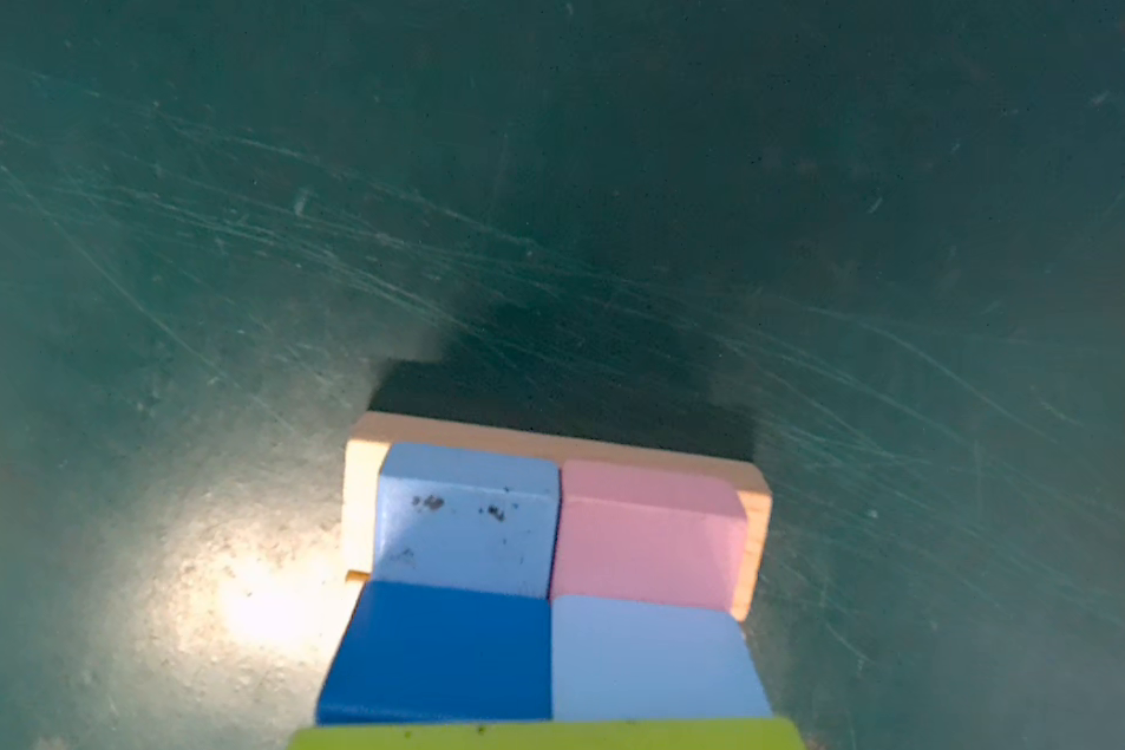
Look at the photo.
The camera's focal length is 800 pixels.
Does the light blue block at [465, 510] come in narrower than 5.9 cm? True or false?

true

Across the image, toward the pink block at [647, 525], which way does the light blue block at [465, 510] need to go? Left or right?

right

